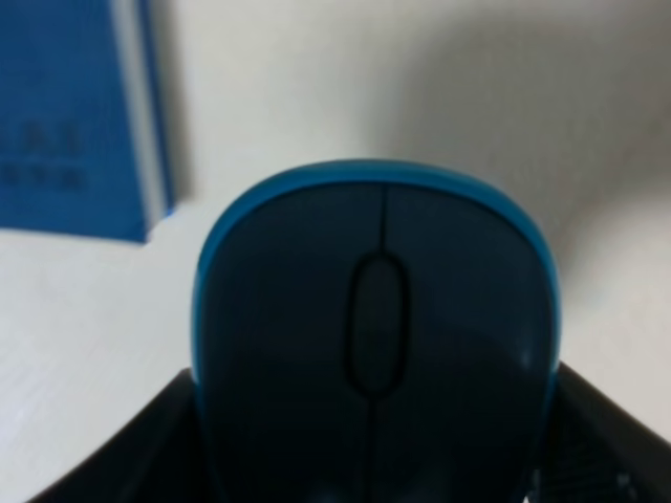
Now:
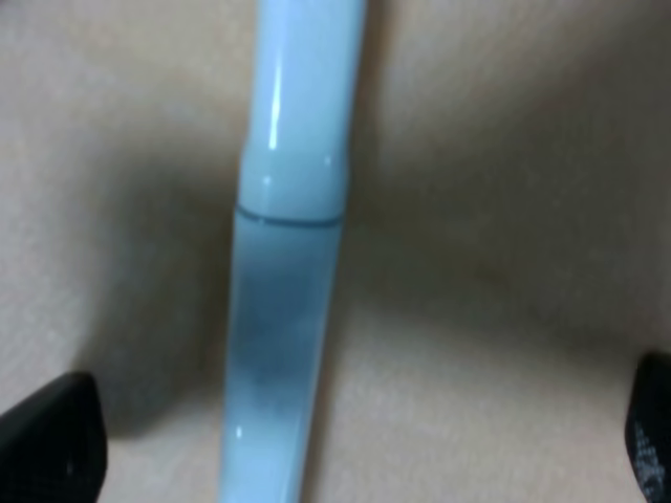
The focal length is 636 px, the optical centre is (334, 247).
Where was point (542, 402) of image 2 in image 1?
out of view
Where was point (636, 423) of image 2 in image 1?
on the gripper
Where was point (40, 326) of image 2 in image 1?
out of view
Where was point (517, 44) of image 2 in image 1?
out of view
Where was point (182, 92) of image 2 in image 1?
out of view
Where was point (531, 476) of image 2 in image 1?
out of view
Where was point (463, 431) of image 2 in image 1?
out of view
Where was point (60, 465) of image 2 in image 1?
on the gripper
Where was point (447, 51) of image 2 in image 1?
out of view
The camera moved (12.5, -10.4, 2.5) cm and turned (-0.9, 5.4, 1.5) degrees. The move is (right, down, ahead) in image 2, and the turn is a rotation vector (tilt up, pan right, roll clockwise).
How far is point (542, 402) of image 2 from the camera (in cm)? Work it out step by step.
Same point in image 1: out of view, so can't triangulate
Depth by eye ≈ 12.6 cm
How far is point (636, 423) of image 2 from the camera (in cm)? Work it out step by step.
Same point in image 1: it moves with the camera, so can't triangulate
Depth by eye ≈ 11.6 cm
